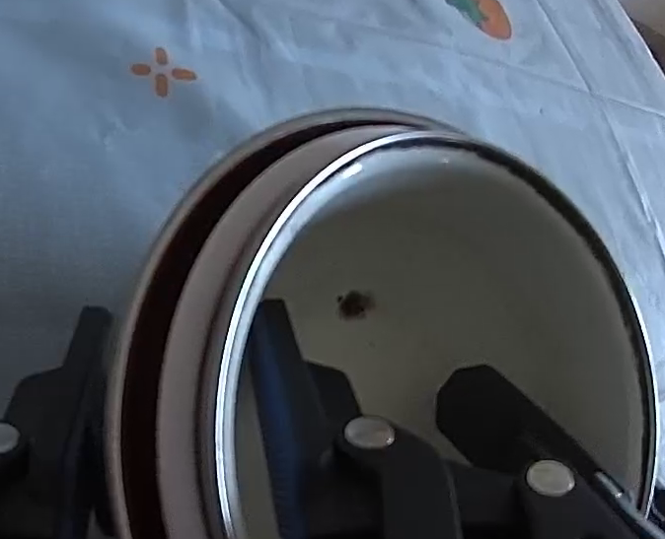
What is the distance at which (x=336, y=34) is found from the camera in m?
0.237

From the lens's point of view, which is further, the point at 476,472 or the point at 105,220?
the point at 105,220

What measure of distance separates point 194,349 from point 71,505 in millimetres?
26

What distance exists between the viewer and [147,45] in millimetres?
185

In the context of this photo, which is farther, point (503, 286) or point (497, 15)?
point (497, 15)

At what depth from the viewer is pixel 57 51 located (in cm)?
16.6

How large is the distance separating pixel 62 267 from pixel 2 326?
2.3cm

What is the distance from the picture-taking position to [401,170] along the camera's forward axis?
0.388 ft

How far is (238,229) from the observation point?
3.45 inches

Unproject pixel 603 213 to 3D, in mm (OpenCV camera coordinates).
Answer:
(139, -23, 285)

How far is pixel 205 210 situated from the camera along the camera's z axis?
8.9 cm

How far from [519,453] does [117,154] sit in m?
0.132

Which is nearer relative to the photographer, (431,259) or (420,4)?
(431,259)

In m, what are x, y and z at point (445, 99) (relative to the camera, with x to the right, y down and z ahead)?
(0.052, -0.072, 0.255)

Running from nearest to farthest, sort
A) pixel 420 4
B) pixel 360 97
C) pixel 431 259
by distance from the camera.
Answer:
pixel 431 259 < pixel 360 97 < pixel 420 4

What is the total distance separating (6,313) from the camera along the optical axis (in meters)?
0.129

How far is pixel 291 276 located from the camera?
5.00 inches

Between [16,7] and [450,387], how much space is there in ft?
0.574

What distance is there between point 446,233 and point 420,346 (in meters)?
0.030

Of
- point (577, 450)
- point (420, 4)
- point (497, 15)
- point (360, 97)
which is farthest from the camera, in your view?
point (497, 15)

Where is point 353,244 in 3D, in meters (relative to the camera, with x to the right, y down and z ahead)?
(0.005, -0.005, 0.133)

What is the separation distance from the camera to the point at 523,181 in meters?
0.128

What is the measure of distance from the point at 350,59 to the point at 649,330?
0.193m
